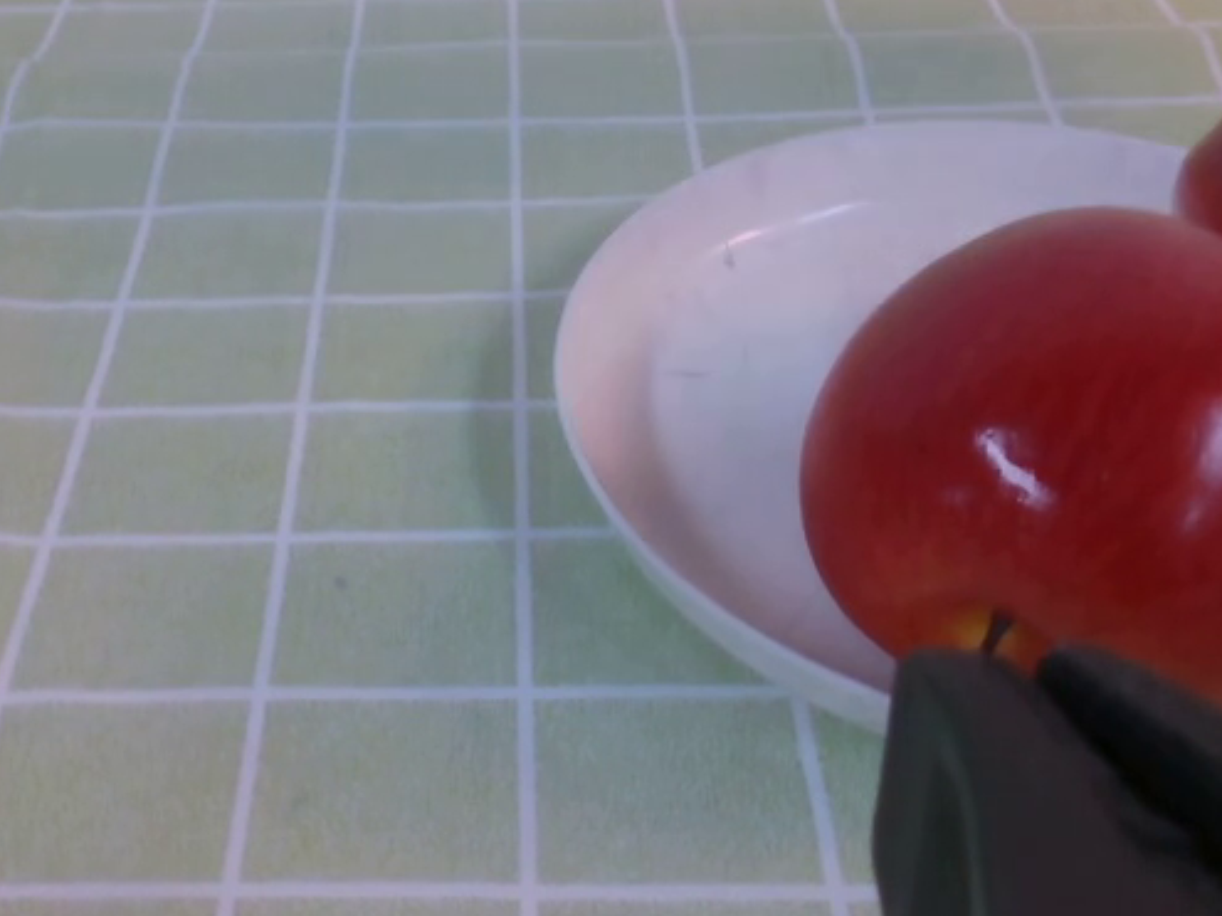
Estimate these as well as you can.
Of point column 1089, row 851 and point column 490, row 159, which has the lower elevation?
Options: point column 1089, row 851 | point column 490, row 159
point column 490, row 159
